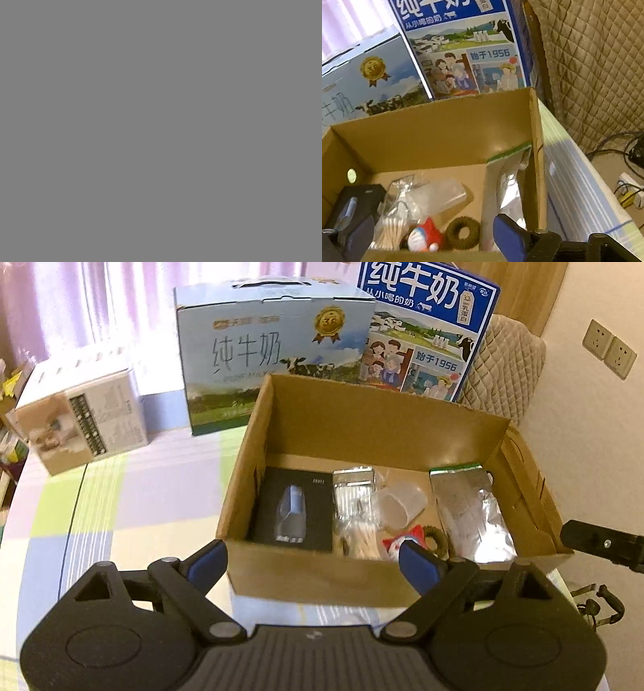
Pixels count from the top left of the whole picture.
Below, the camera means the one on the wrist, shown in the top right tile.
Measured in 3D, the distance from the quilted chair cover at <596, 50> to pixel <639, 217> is 43 cm.
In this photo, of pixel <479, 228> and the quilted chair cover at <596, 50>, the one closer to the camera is pixel <479, 228>.
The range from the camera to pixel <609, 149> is 78 cm.
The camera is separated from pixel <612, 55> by 63 cm.
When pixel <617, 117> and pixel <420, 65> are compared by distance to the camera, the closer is pixel <420, 65>.
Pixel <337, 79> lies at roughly 43 cm from the camera.
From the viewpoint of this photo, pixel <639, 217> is 59 cm away.
